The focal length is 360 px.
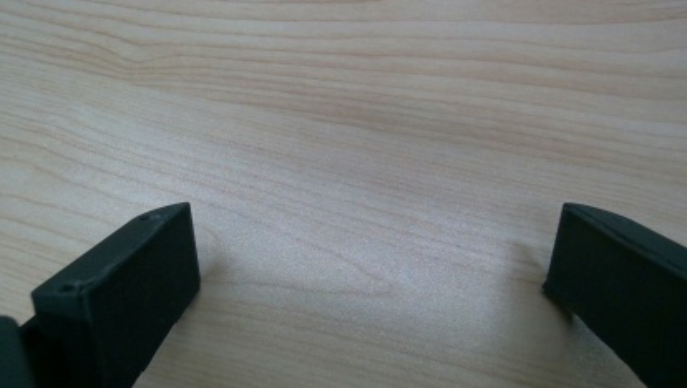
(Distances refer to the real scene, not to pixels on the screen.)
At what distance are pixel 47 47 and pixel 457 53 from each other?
15.6 centimetres

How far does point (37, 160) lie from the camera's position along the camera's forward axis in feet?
0.38

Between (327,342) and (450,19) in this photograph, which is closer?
(327,342)

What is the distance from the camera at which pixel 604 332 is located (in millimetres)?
71

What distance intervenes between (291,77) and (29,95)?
9.3 centimetres

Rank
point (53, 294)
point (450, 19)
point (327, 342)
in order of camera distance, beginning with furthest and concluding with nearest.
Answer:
point (450, 19) > point (327, 342) > point (53, 294)

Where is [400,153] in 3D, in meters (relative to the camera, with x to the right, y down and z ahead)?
(0.018, -0.013, 0.115)

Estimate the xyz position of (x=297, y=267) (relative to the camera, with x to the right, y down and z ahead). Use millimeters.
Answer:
(-13, 20, 99)

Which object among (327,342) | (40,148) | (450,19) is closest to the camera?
(327,342)

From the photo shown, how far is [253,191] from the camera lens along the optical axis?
0.359ft

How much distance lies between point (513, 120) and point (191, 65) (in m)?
0.12

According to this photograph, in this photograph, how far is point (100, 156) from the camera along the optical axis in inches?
4.53

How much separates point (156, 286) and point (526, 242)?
0.09 m

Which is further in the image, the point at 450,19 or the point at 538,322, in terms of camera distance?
the point at 450,19

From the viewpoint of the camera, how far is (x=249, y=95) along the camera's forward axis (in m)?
0.13

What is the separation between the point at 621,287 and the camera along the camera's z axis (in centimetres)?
6.6

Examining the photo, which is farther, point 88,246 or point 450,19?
point 450,19

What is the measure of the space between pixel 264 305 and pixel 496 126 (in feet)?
0.30

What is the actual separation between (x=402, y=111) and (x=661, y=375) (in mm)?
92

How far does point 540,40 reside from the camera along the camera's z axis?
0.14 meters

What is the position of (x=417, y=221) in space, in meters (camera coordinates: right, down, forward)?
(0.021, 0.008, 0.105)

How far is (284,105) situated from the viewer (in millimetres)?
124

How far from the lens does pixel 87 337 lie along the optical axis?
2.09 inches
